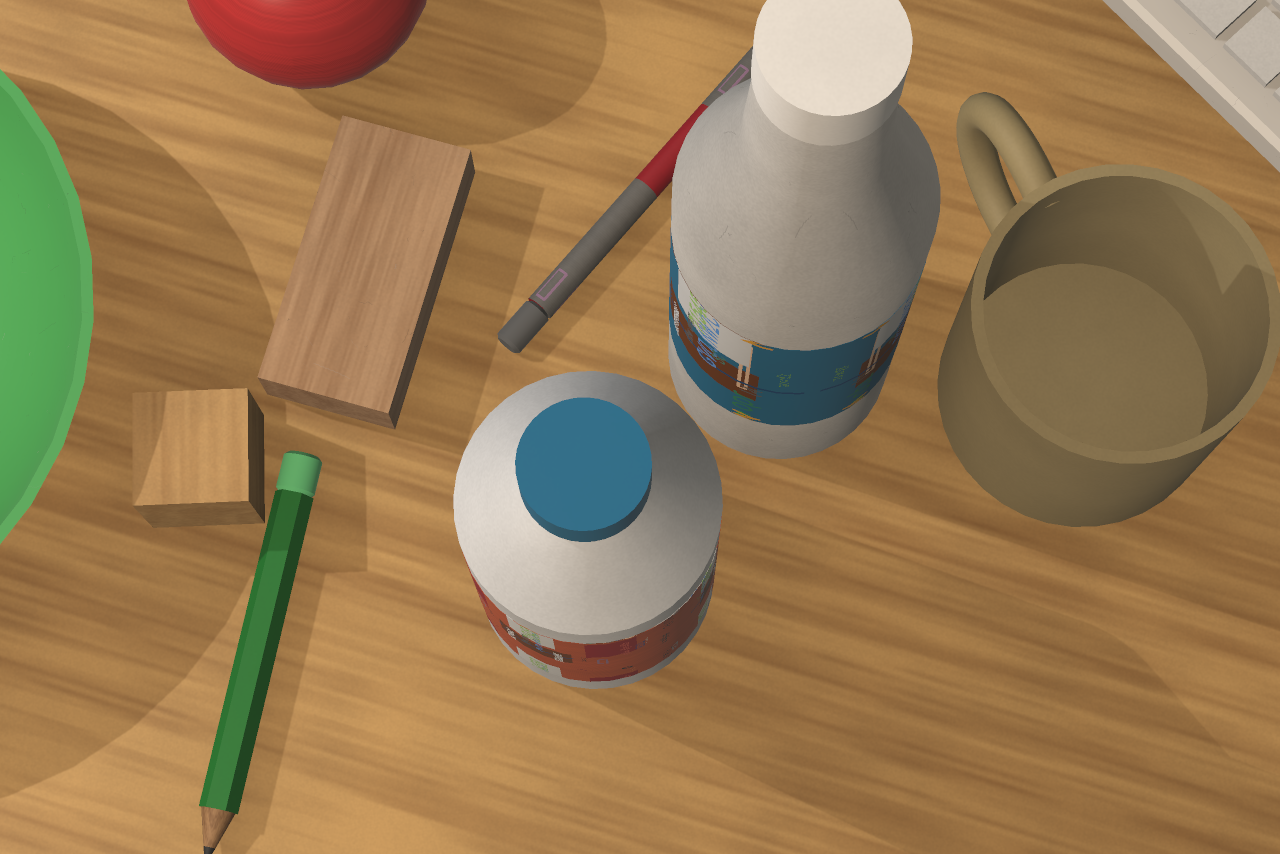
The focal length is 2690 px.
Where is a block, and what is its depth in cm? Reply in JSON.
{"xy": [367, 272], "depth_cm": 72.0}
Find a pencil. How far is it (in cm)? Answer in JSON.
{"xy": [258, 644], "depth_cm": 70.7}
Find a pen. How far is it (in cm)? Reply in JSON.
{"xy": [609, 227], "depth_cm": 73.4}
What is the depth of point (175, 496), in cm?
69.5
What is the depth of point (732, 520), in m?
0.724
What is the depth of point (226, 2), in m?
0.703
